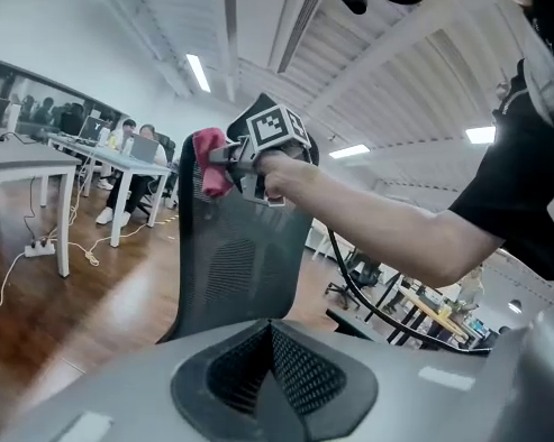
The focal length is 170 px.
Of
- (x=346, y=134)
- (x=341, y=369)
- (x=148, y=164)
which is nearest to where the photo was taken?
(x=341, y=369)

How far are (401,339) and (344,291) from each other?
43.82 inches

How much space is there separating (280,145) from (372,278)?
7.893 feet

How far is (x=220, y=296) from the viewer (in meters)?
0.361

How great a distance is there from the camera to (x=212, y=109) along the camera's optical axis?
3.539 metres

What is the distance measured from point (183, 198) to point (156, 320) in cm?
98.5

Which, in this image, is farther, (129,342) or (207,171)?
(129,342)

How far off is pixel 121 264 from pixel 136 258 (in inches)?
6.33

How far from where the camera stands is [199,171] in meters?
0.324

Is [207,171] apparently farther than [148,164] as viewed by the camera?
No

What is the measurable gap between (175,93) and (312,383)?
4967 millimetres

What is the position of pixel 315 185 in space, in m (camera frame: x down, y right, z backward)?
(-0.053, 0.056, -0.251)

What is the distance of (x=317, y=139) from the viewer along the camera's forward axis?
3.955 m

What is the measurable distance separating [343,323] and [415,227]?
1.297ft

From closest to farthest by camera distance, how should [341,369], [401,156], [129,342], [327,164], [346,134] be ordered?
[341,369] < [129,342] < [401,156] < [346,134] < [327,164]

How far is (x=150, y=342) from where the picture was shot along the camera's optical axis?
638mm

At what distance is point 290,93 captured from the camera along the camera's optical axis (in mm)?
2882

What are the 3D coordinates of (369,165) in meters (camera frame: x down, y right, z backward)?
(-1.447, 2.333, -4.059)

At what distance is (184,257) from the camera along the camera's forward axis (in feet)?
0.984

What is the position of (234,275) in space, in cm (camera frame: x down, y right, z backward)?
(13.1, -10.3, -38.8)

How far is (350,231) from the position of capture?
23.4 centimetres

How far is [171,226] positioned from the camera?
2101 millimetres

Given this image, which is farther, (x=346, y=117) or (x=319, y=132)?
(x=319, y=132)
